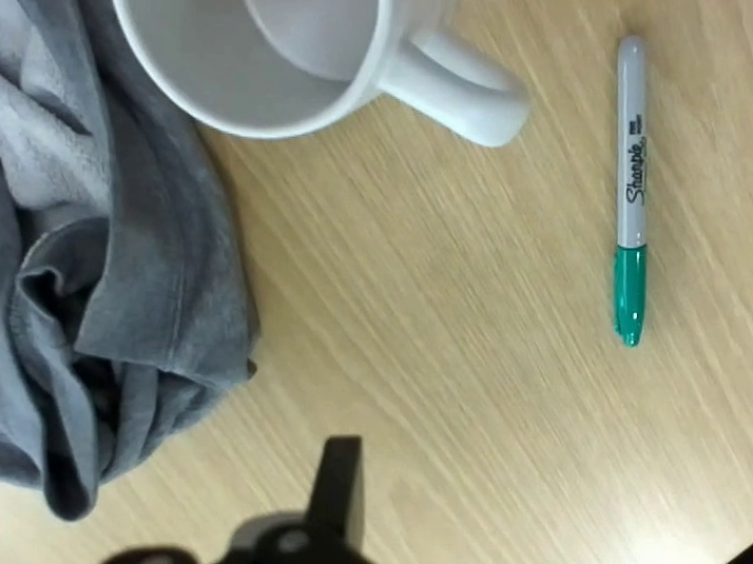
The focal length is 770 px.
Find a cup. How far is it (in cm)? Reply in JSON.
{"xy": [270, 75], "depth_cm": 30.0}
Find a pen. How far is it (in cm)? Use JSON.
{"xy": [631, 191], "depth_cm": 32.7}
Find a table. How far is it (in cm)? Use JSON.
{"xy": [459, 302], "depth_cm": 37.6}
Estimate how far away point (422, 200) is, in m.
0.354
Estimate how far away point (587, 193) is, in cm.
34.1
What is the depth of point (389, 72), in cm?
23.7
